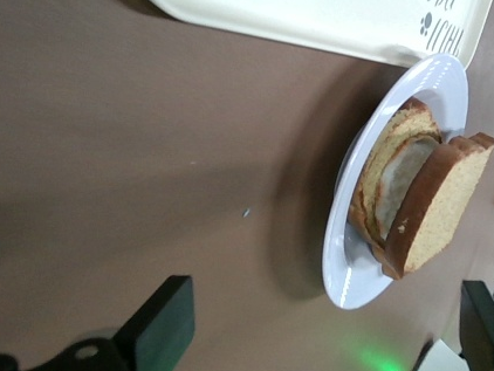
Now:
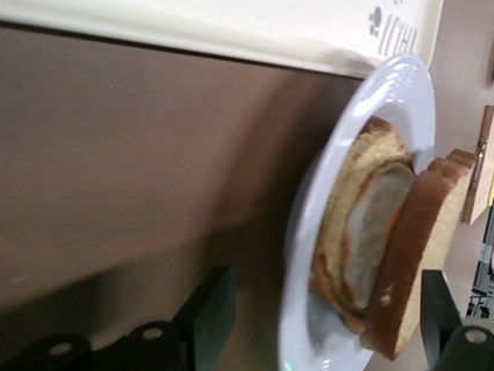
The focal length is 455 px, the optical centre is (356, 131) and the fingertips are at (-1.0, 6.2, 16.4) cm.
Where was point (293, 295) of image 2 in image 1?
[336, 217]
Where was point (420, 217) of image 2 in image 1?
[434, 174]
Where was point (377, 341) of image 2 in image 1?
[393, 260]
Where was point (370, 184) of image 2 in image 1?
[403, 148]
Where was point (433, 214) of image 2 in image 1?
[444, 174]
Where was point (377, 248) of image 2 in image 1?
[402, 196]
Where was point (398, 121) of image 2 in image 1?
[434, 104]
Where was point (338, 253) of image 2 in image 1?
[373, 194]
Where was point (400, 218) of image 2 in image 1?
[420, 173]
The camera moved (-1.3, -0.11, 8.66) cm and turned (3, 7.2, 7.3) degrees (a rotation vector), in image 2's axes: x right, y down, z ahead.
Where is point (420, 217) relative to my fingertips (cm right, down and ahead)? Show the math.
In image 1: (434, 174)
Lens distortion: small
Corrected for the turn = (434, 174) rotated by (-3, -7.2, -7.3) degrees = (383, 191)
Disparity in x = 383 - 420 = -37 px
Pixels from centre = 383 - 356 = 27 px
Depth = (focal length · move right - pixels from centre · move ahead) / disparity = (455 · (-1.3) - 27 · 8.66) / (-37) = (-591.5 - 233.82) / (-37) = -825.32 / (-37) = 22.3 cm
Right of the camera = (x - centre x) · depth / focal length = (420 - 356) · 22.3 / 455 = 3.1 cm
Down from the camera = (y - centre y) · depth / focal length = (217 - 131) · 22.3 / 455 = 4.2 cm
Offset = (right, down, depth) - fingertips = (3.1, 4.2, 22.3) - (-1.0, 6.2, 16.4) = (4.1, -2.0, 5.9) cm
Between the fingers? no
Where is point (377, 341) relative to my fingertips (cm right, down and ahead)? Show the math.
In image 1: (393, 260)
Lens distortion: small
Corrected for the turn = (393, 260) rotated by (-3, -7.2, -7.3) degrees = (354, 283)
Disparity in y = 283 - 341 = -58 px
Pixels from centre = 283 - 131 = 152 px
Depth = (focal length · move down - pixels from centre · move ahead) / disparity = (455 · (-0.11) - 152 · 8.66) / (-58) = (-50.05 - 1316.32) / (-58) = -1366.37 / (-58) = 23.6 cm
Right of the camera = (x - centre x) · depth / focal length = (377 - 356) · 23.6 / 455 = 1.1 cm
Down from the camera = (y - centre y) · depth / focal length = (341 - 131) · 23.6 / 455 = 10.9 cm
Offset = (right, down, depth) - fingertips = (1.1, 10.9, 23.6) - (-1.0, 6.2, 16.4) = (2.1, 4.7, 7.2) cm
Between the fingers? no
